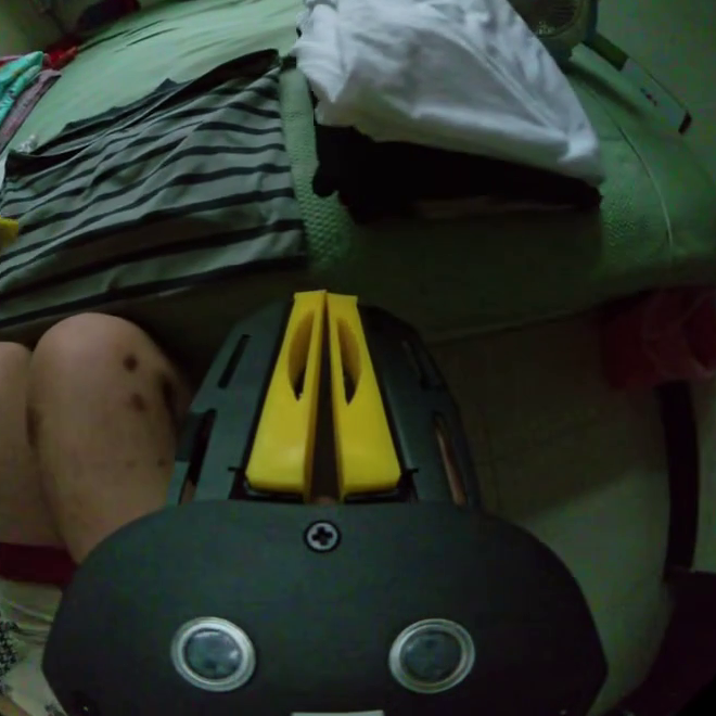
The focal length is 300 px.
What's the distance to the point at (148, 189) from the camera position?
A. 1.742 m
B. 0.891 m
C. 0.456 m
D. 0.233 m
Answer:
D.
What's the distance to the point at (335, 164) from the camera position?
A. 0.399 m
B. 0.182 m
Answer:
B.
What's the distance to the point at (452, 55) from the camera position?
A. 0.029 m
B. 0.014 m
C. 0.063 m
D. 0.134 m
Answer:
D.
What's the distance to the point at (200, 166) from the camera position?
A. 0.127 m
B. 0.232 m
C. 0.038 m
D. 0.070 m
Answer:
B.
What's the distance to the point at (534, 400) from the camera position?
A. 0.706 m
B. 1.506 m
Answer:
A.
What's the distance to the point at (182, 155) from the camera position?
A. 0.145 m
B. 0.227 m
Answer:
B.
